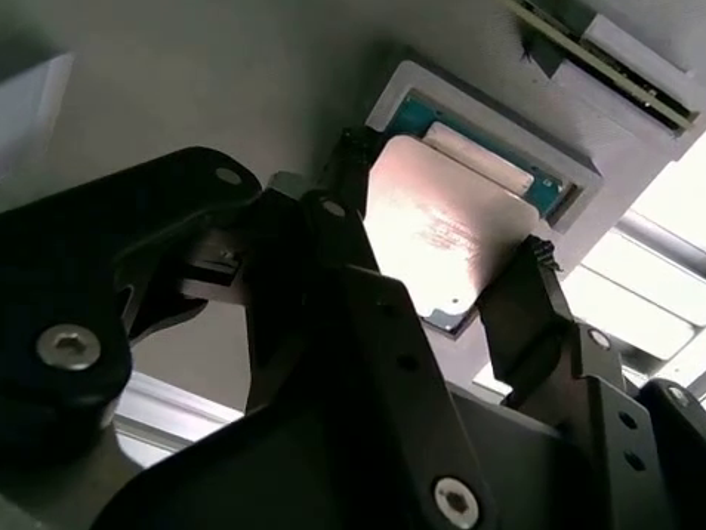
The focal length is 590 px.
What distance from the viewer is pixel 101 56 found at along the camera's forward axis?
14.3 cm

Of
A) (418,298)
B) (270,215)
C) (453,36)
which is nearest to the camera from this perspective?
(270,215)

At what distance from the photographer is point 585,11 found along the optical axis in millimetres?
122

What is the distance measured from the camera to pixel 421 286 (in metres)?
0.153

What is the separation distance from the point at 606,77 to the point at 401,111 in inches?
1.74

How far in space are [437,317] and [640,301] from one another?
0.070m

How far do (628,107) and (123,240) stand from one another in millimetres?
99

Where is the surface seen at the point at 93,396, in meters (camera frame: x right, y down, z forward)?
(-0.027, 0.014, 0.062)

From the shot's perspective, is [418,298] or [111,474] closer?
[111,474]

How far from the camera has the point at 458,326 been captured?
0.163 meters

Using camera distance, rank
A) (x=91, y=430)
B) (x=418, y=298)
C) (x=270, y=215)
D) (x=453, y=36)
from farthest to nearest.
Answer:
(x=418, y=298) > (x=453, y=36) > (x=270, y=215) > (x=91, y=430)

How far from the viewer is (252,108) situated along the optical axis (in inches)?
5.80

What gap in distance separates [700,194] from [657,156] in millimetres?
24

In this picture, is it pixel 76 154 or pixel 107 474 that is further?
pixel 76 154

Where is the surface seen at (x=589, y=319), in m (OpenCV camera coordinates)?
(0.076, 0.017, 0.185)

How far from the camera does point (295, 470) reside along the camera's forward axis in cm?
6.7

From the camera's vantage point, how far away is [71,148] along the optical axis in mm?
157

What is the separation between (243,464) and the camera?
0.214ft

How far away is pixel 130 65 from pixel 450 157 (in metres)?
0.080

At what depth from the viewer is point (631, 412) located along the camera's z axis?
0.093m

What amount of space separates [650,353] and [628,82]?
0.113 m

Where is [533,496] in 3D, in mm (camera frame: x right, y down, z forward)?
(23, 30, 75)

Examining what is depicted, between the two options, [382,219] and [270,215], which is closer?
[270,215]
